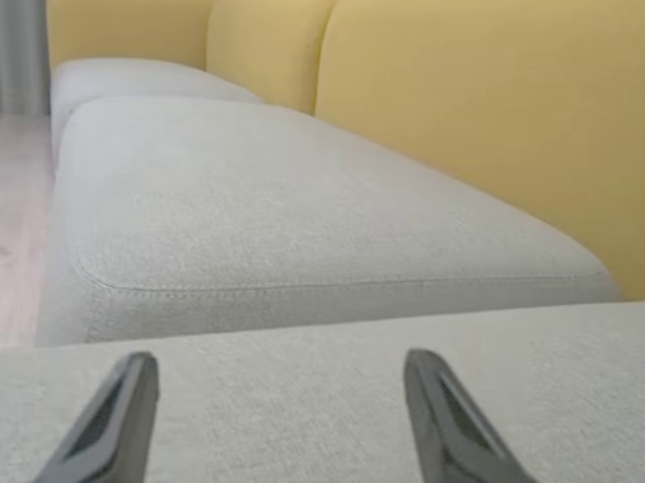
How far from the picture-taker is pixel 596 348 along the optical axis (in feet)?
1.115

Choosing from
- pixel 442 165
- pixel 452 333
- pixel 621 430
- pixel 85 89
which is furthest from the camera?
pixel 85 89

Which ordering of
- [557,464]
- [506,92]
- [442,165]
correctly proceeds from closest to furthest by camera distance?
[557,464] → [506,92] → [442,165]

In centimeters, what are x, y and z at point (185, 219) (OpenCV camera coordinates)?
(-12.5, -2.0, 56.6)

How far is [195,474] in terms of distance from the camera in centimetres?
19.8

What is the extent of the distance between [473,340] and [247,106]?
1117 millimetres

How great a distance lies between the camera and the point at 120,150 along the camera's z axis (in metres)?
0.826

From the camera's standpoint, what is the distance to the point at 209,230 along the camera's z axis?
1.804 ft

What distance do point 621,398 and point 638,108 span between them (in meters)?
0.537

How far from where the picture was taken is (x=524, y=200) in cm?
87.4

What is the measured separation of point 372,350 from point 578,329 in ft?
0.448

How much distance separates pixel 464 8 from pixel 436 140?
204 mm

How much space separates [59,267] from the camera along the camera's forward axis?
21.28 inches

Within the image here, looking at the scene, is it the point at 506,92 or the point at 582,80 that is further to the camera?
the point at 506,92

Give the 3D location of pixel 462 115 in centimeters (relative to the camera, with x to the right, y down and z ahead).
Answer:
(21.7, -19.5, 102.2)

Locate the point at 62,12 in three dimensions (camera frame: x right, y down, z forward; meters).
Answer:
(-1.024, -0.904, 2.502)

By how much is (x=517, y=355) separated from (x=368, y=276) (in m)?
0.232

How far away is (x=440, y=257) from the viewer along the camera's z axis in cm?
58.5

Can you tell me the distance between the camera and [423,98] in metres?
1.134

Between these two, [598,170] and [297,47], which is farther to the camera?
[297,47]

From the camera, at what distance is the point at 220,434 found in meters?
0.224

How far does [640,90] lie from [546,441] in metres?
0.601

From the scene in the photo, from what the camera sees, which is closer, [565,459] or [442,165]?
[565,459]
